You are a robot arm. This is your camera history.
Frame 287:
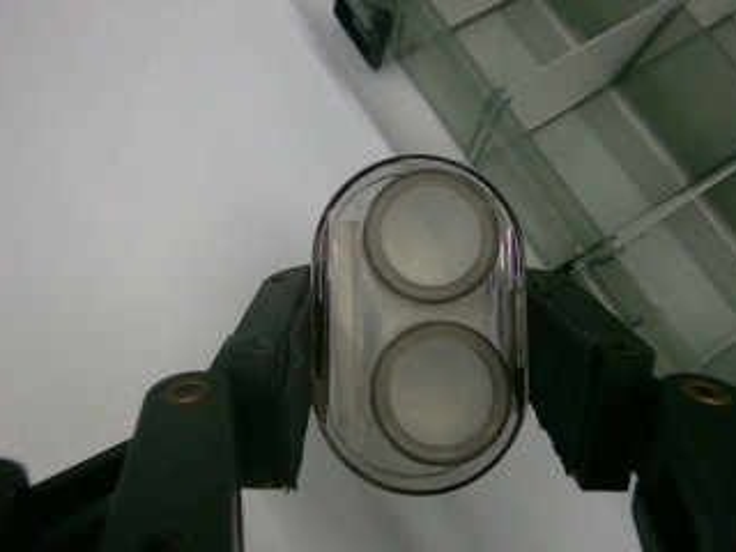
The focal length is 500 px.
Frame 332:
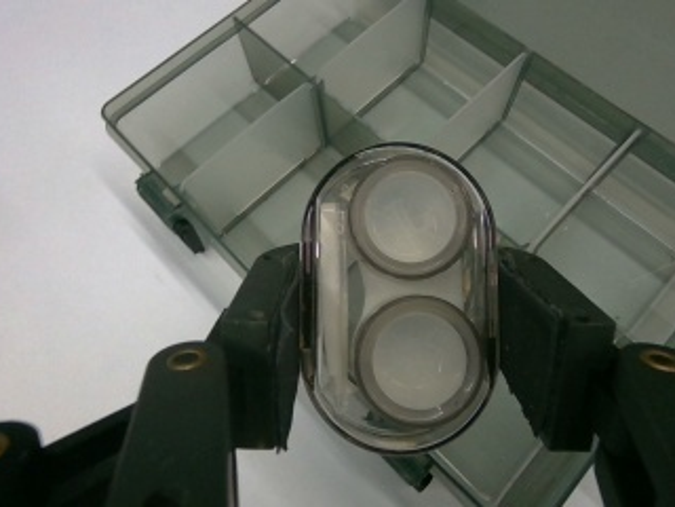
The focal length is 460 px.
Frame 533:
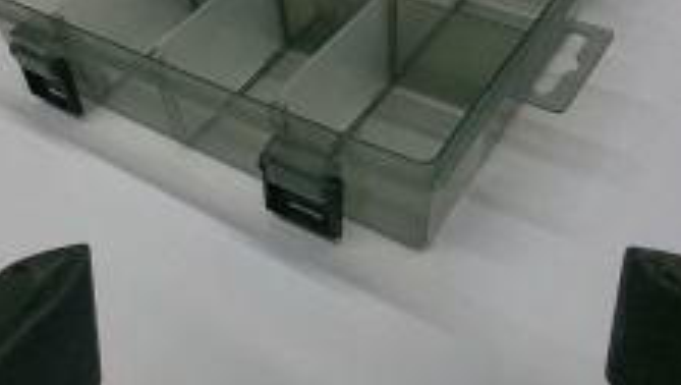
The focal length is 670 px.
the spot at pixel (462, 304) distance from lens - 0.194 meters.
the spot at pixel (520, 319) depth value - 0.189 meters.
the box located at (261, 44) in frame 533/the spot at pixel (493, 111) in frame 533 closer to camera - The spot at pixel (493, 111) in frame 533.
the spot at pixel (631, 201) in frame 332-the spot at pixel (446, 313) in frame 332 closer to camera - The spot at pixel (446, 313) in frame 332.
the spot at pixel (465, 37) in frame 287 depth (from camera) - 0.183 meters.
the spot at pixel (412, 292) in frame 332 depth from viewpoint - 0.082 meters.
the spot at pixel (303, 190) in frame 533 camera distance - 0.199 meters.
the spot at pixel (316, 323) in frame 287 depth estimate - 0.086 meters.
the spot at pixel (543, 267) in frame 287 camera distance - 0.163 meters.
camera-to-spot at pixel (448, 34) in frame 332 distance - 0.195 meters.
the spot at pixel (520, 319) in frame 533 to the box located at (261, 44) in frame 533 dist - 0.140 meters.
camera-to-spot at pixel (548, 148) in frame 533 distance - 0.232 meters.
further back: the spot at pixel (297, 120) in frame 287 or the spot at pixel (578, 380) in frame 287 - The spot at pixel (297, 120) in frame 287.
